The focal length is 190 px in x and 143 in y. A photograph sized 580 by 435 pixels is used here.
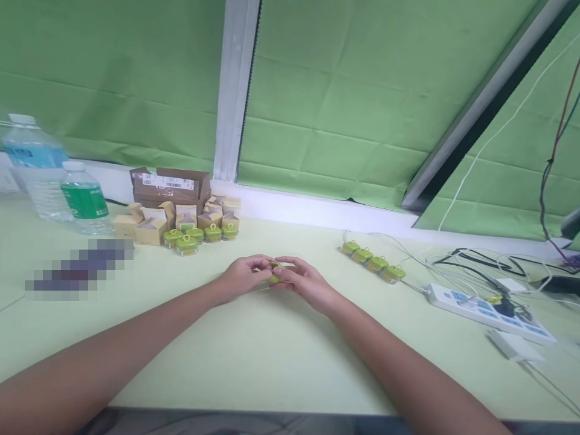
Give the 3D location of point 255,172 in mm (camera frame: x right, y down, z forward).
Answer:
(-132, -231, 737)

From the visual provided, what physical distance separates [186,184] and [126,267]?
0.30 metres

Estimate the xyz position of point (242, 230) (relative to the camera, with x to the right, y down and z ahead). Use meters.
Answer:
(-0.167, 0.059, 0.674)

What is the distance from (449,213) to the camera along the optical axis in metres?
0.80

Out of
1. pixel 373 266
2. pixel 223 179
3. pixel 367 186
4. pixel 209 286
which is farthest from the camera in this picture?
pixel 367 186

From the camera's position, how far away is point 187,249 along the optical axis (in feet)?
1.51

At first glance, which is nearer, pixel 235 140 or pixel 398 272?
pixel 398 272

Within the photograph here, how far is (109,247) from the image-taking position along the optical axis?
425mm

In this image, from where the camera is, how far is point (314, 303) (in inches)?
12.94

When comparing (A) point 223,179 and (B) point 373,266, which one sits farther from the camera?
(A) point 223,179

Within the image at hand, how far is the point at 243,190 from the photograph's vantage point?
725mm

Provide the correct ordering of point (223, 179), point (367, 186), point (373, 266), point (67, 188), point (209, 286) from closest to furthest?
point (209, 286) < point (67, 188) < point (373, 266) < point (223, 179) < point (367, 186)

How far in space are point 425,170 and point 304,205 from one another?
1.641 ft

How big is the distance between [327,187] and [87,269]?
781 mm

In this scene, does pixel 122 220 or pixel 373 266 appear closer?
pixel 122 220

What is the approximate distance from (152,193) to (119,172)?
377 millimetres

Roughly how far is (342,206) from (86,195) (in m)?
0.76

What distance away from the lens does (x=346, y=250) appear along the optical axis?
2.045 feet

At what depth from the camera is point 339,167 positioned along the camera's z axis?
74.9 cm

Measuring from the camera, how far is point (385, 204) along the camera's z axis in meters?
0.88

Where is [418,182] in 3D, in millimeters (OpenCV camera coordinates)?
(515, -189, 792)

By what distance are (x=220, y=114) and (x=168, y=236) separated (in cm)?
51.5

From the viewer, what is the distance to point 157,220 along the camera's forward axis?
1.555 ft
